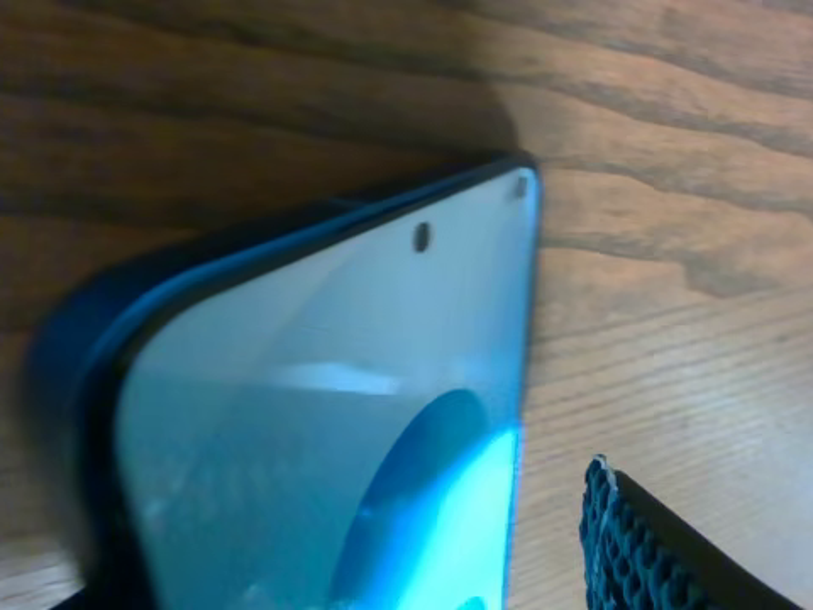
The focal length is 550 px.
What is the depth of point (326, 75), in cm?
7.5
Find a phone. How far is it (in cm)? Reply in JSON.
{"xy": [276, 371], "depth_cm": 7.4}
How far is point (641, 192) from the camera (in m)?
0.109
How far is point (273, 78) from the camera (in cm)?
7.2
